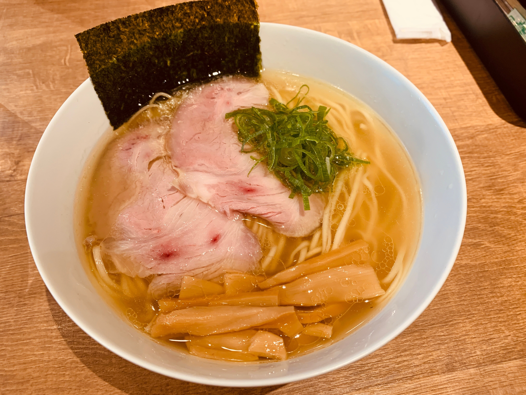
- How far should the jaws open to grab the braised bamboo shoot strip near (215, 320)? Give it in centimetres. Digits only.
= 1.1
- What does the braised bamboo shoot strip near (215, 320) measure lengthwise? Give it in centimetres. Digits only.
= 6.2
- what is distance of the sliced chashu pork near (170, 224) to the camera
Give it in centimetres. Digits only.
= 20.7
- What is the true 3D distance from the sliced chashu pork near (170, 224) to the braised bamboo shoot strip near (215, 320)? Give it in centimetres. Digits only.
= 6.0
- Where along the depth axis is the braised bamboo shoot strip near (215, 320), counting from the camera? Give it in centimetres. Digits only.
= 17.0
